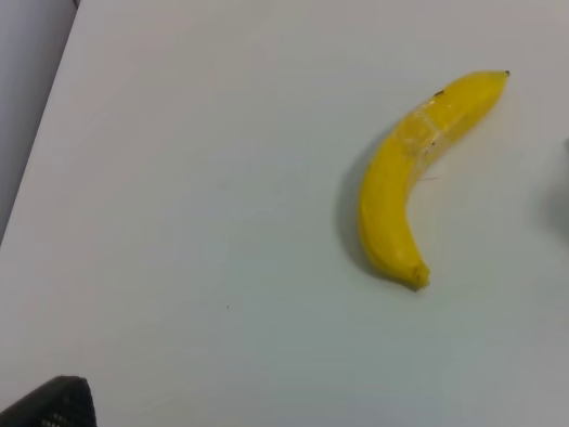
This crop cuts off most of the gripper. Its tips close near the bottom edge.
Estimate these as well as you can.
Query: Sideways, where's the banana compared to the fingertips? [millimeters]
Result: right: 62 mm
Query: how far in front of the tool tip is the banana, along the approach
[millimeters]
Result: 343 mm
